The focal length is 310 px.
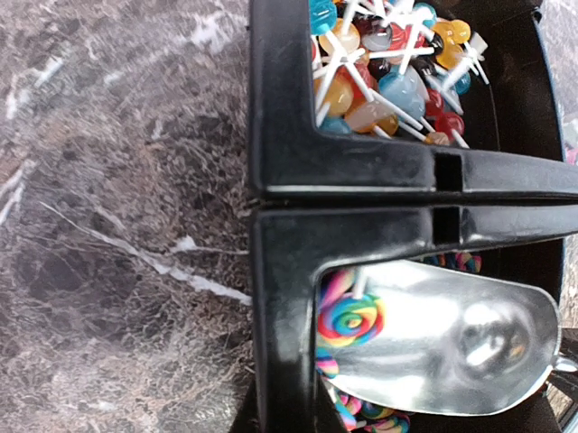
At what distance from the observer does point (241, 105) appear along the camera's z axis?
14.4cm

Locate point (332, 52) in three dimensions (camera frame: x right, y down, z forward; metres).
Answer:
(0.019, -0.062, 0.104)

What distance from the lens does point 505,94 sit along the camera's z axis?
0.14 metres

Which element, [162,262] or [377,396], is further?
[162,262]

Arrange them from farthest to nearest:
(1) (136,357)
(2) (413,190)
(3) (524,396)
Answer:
1. (1) (136,357)
2. (3) (524,396)
3. (2) (413,190)

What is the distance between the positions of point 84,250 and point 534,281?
0.759 ft

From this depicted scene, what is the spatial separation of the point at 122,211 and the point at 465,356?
0.16m

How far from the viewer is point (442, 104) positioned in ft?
0.41

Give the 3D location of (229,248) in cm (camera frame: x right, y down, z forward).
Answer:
(-2.4, 1.4, 14.0)

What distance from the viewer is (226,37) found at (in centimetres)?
14.3

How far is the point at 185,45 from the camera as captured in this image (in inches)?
5.44

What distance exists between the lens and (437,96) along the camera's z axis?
12.3 centimetres

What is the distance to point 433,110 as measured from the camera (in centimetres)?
12.3

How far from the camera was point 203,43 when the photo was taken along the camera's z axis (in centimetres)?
14.0

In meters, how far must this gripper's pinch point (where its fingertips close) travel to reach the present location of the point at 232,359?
0.06

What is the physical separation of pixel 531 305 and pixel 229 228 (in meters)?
0.14

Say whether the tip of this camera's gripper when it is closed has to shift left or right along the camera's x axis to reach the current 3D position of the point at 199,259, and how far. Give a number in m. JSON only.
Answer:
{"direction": "left", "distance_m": 0.040}

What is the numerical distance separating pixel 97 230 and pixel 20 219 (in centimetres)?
4.7

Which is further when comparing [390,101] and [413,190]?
[390,101]

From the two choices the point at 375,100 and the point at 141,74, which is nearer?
the point at 375,100

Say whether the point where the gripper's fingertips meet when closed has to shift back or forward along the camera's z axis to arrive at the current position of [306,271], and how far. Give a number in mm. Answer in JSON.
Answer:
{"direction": "back", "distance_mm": 47}

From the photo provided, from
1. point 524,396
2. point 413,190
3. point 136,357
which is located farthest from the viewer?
point 136,357

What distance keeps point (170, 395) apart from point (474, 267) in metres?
0.17

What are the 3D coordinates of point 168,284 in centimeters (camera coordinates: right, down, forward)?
(-5.2, 3.1, 13.4)

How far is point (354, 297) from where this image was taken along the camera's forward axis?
9.8 centimetres

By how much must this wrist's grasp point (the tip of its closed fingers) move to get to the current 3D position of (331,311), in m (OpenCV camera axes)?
(0.014, -0.024, 0.004)

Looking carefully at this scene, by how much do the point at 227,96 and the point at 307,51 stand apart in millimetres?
108
